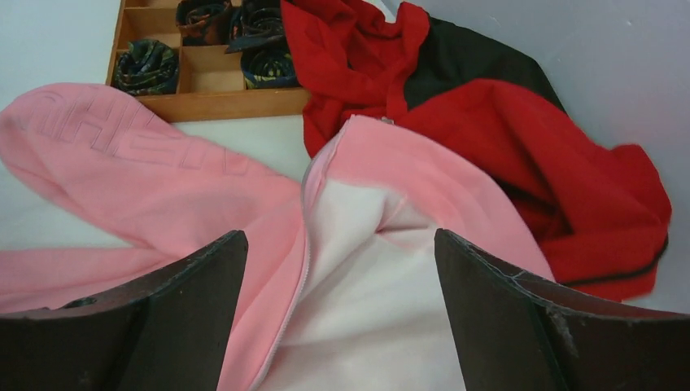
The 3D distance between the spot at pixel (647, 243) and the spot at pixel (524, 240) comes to 3.1 in.
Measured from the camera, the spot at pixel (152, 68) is 17.2 in away.
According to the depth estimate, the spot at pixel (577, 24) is 15.0 in from the camera.
